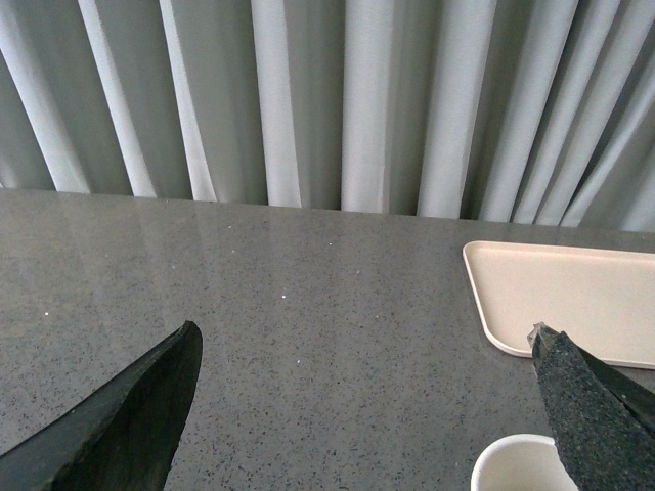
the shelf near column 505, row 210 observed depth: Can't see any shelf.
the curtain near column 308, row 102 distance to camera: 0.61 meters.
